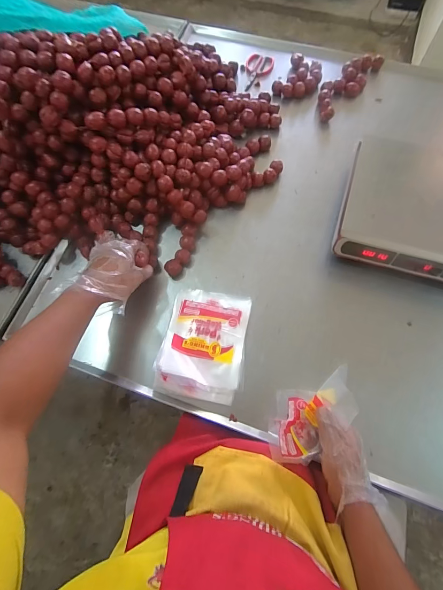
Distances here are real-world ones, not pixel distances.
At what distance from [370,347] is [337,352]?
6.8cm

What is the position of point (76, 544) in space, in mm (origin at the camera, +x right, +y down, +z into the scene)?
(-517, 893, 1145)

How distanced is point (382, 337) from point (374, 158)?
1.233ft

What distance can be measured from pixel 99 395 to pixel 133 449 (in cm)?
25.8

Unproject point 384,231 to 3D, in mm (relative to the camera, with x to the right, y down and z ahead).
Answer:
(324, -126, 637)

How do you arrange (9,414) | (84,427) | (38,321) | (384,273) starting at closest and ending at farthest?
(9,414)
(38,321)
(384,273)
(84,427)

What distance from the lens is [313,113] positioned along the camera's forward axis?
877 millimetres

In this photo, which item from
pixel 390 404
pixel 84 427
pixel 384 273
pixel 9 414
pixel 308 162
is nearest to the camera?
pixel 9 414

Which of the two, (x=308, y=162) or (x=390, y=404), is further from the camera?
(x=308, y=162)

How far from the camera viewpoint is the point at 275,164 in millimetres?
779

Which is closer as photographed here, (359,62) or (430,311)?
(430,311)

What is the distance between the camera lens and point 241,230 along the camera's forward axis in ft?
2.52

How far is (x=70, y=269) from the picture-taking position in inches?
29.12

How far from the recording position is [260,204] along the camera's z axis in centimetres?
79.4

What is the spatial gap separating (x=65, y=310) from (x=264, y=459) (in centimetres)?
41.9

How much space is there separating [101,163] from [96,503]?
1.19 metres

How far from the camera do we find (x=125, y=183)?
0.69 m

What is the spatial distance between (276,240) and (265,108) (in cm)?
37.1

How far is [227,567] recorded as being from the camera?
340 mm

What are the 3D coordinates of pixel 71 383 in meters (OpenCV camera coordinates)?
(-0.618, 0.365, 1.322)

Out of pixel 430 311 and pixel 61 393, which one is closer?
pixel 430 311

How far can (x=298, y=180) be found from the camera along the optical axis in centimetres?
80.7

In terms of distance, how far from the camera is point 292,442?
0.54 meters
